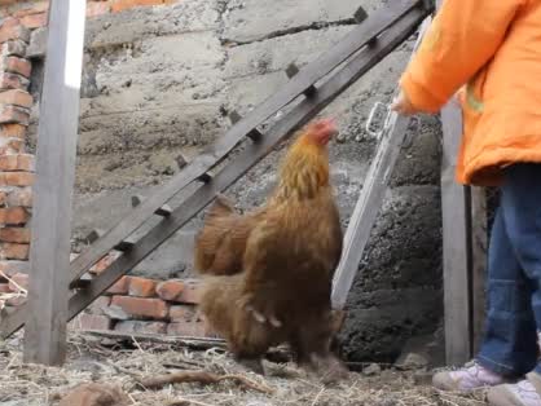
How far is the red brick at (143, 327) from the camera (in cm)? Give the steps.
Opposite edges: (114, 326), (166, 327)
Physical size: about 29.0 cm
Size in the image = sqrt((166 - 114)^2 + (327 - 326)^2) = 52 px
Focal length: about 770 px
Depth = focal length * physical size / size in the image = 770 * 29.0 / 52 = 429.4 cm
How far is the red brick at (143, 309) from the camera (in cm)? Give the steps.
Opposite edges: (110, 305), (168, 309)
Physical size: about 33.3 cm
Size in the image = sqrt((168 - 110)^2 + (309 - 305)^2) = 58 px
Depth = focal length * physical size / size in the image = 770 * 33.3 / 58 = 442.1 cm
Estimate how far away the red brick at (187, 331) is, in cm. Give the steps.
Opposite edges: (166, 329), (213, 331)
Physical size: about 25.9 cm
Size in the image = sqrt((213 - 166)^2 + (331 - 329)^2) = 47 px
Depth = focal length * physical size / size in the image = 770 * 25.9 / 47 = 424.3 cm
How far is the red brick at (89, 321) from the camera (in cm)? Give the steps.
Opposite edges: (68, 323), (110, 323)
Physical size: about 24.2 cm
Size in the image = 110 - 68 = 42 px
Depth = focal length * physical size / size in the image = 770 * 24.2 / 42 = 443.7 cm
